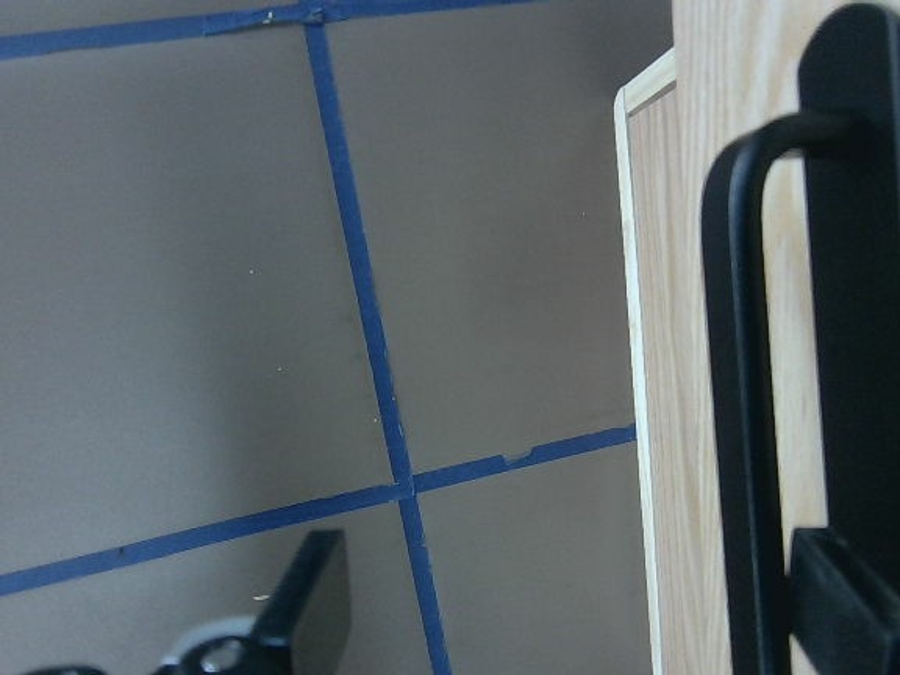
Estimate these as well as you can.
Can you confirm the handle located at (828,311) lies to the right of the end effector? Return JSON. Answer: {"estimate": true}
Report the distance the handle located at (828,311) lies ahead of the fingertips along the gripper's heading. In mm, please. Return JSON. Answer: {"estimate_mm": 27}
